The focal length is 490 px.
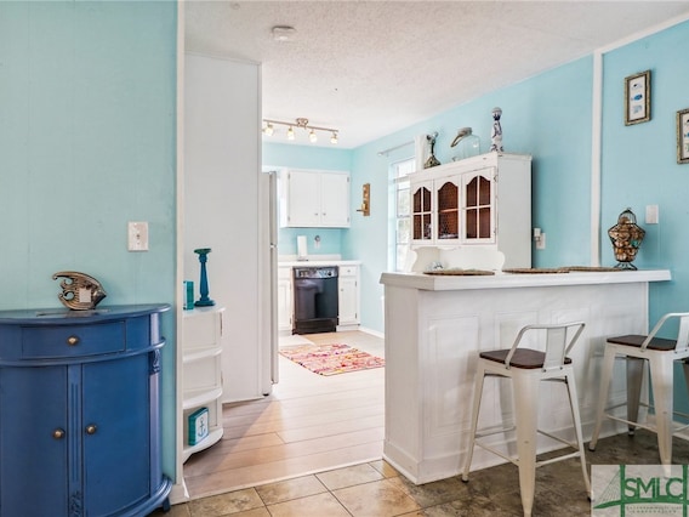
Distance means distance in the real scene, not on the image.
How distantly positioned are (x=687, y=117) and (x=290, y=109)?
3.34 metres

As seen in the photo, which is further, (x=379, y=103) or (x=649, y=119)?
(x=379, y=103)

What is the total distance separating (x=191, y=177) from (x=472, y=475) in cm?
260

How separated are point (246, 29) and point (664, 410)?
10.6 ft

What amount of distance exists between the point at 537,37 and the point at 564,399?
2.33 m

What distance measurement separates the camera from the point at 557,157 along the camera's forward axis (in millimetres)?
3891

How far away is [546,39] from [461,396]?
247cm

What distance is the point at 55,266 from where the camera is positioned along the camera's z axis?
199cm

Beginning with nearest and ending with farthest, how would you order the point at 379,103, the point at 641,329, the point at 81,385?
the point at 81,385 → the point at 641,329 → the point at 379,103

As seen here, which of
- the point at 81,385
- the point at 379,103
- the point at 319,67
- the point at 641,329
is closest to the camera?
the point at 81,385

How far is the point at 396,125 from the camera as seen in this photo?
5700 millimetres

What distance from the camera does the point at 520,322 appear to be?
263 centimetres

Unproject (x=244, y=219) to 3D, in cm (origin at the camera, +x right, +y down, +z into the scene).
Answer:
(-75, -30, 365)

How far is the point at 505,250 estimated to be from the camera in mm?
3964

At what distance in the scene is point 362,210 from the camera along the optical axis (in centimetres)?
664

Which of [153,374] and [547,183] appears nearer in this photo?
[153,374]

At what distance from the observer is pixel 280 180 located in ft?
21.5

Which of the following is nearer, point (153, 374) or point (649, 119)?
point (153, 374)

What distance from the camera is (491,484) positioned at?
93.2 inches

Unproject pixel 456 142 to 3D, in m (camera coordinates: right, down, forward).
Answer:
(1.03, -1.06, 4.52)

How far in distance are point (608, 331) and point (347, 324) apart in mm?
3999

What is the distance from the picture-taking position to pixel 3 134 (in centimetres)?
191

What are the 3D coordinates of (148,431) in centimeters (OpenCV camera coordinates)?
(-80, 71, 197)
